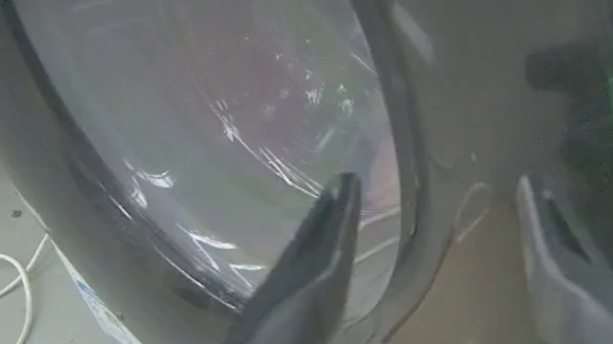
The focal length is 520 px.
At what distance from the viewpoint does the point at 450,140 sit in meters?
0.14

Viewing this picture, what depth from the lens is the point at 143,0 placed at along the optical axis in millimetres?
337

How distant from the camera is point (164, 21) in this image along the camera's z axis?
1.105 ft

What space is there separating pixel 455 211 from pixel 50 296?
0.83m

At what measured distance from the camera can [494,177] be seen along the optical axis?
130mm

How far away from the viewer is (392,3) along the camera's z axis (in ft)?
0.41

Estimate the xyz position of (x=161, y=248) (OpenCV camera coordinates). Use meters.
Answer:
(-0.099, 0.053, 0.394)

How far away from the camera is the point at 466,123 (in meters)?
0.13

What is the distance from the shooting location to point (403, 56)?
13.3 centimetres

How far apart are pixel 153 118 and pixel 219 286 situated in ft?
0.40

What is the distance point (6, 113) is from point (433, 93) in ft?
1.20

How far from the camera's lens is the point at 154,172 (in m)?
0.40

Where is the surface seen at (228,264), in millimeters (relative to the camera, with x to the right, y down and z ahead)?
(-50, 61, 367)

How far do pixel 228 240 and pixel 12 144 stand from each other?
0.582 ft

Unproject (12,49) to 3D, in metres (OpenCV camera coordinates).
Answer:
(-0.190, -0.082, 0.384)

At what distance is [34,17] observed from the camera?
14.68 inches
